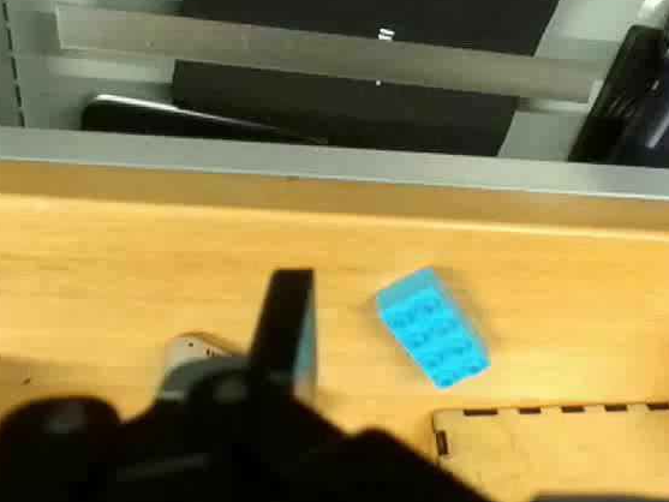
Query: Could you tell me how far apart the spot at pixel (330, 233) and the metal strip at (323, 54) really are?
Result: 0.131 m
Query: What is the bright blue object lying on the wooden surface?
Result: A studded toy building block
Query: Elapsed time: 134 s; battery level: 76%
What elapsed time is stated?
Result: 134 s
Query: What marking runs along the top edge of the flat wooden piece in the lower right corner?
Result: A row of dark, dash-like marks runs along its top edge.
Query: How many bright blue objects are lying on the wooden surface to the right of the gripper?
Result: One
